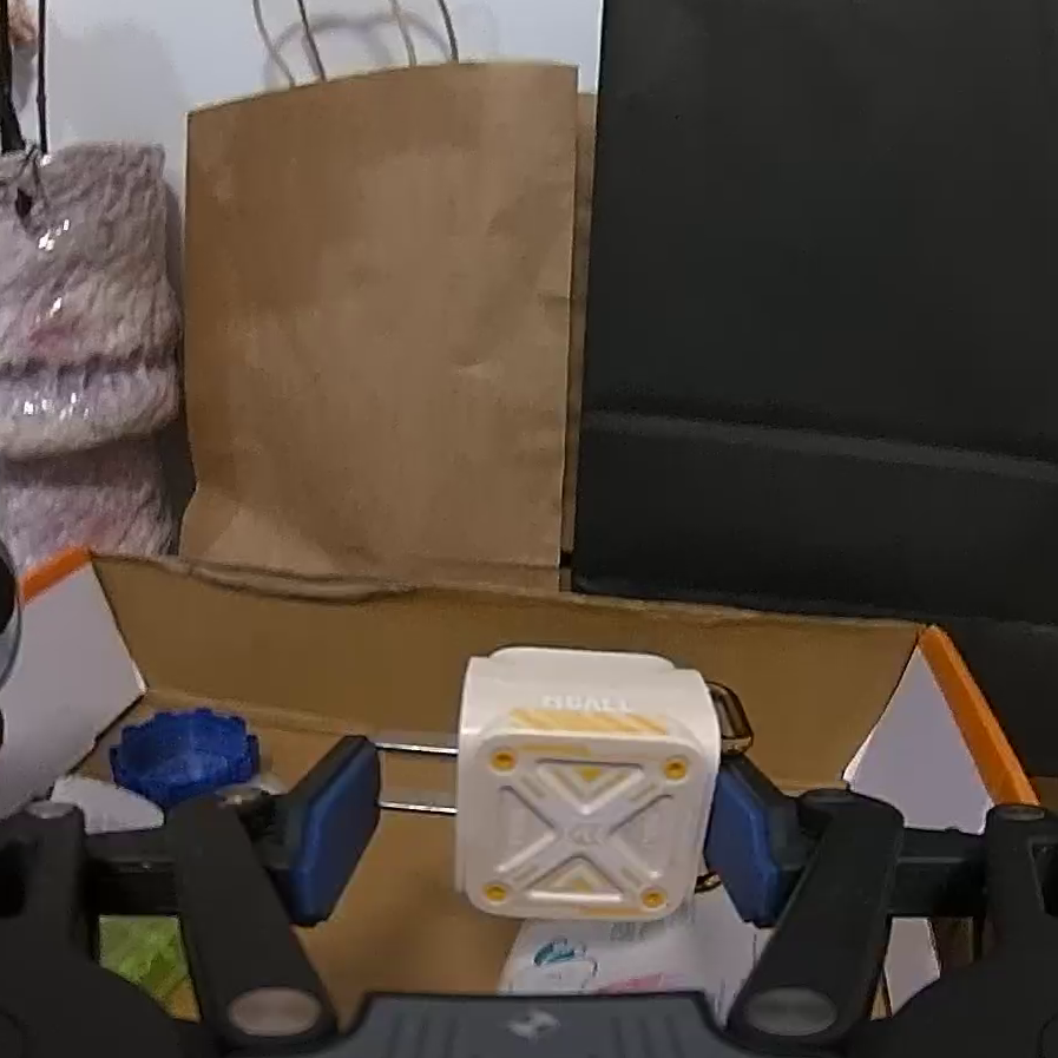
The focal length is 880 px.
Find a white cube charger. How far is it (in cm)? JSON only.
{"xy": [583, 782], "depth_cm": 12.8}
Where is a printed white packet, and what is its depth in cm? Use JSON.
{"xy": [606, 959], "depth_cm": 17.1}
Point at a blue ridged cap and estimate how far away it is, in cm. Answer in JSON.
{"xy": [182, 753], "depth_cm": 28.2}
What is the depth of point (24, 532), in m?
0.40
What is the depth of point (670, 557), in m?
0.32
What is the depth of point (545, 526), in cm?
37.3
